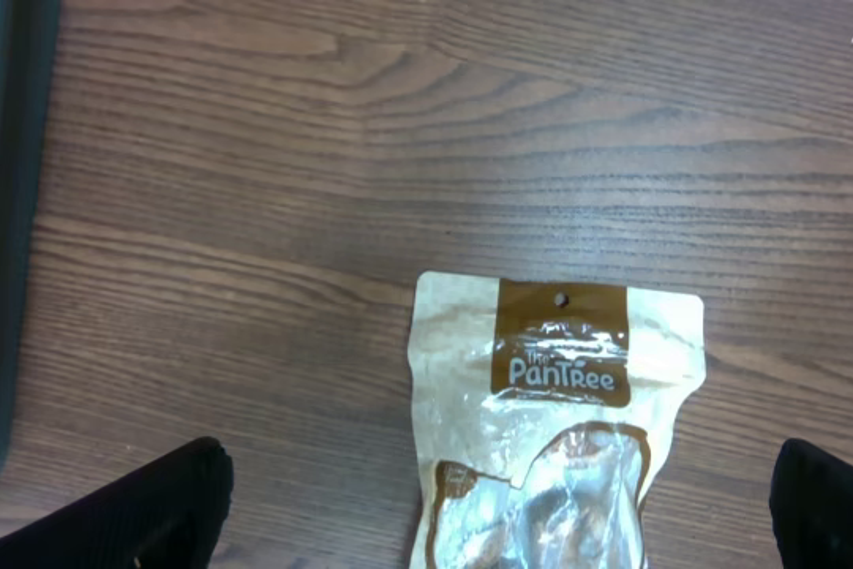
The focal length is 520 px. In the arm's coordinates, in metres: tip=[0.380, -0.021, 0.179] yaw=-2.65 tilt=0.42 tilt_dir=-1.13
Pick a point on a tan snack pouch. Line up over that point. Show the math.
Tan snack pouch: at (558, 364)
Spot straight below the gripper: (484, 342)
Gap right in the picture ≈ 0.038 m
Gap up in the picture ≈ -0.010 m
Picture right, in the arm's axes = (cos(yaw), sin(yaw)) = (cos(-2.65), sin(-2.65)) = (-0.882, -0.472)
Picture up, in the arm's axes = (-sin(yaw), cos(yaw)) = (0.472, -0.882)
Move = gap right × picture right + gap up × picture up = 0.038 × (-0.882, -0.472) + (-0.010) × (0.472, -0.882) = (-0.038, -0.009) m
New position = tip + move = (0.380, -0.021) + (-0.038, -0.009) = (0.342, -0.030) m
Length of the move = √((-0.038)² + (-0.009)²) = 0.039 m
Lined up to begin with (within 0.02 m)? 0.039 ≥ 0.02, so no
